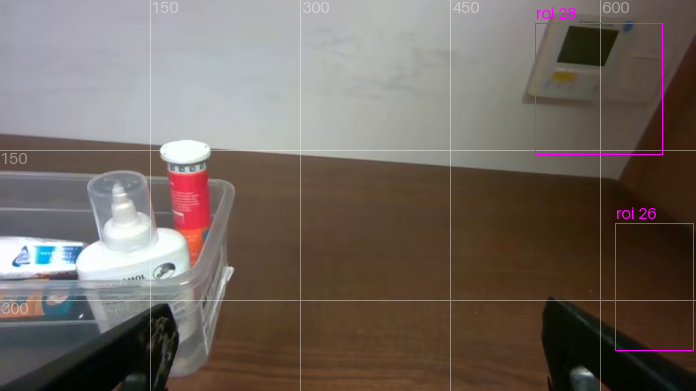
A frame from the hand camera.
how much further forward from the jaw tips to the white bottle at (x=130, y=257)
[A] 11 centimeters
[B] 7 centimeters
A
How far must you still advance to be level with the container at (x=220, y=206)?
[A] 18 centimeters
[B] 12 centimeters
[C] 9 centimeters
A
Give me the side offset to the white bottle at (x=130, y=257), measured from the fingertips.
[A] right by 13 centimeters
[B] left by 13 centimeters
B
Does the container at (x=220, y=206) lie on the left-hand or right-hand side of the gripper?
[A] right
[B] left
B
